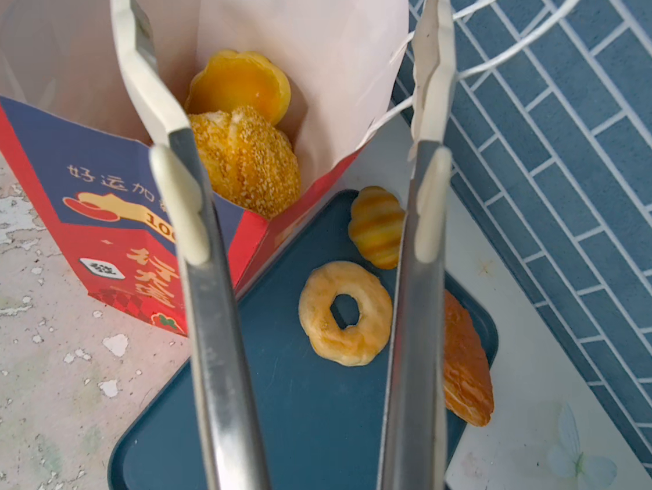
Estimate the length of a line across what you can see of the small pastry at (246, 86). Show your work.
Real span: about 8.0 cm
Opposite edges: (193, 79), (290, 92)
Span in the image = sqrt((290 - 193)^2 + (92 - 79)^2) = 98 px
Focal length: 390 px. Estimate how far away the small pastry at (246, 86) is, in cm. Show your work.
Depth = focal length * real span / span in the image = 390 * 8.0 / 98 = 31.8 cm
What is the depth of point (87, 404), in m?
0.338
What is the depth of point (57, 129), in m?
0.148
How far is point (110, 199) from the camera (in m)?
0.187
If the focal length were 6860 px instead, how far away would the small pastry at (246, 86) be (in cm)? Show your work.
Depth = focal length * real span / span in the image = 6860 * 8.0 / 98 = 560.0 cm
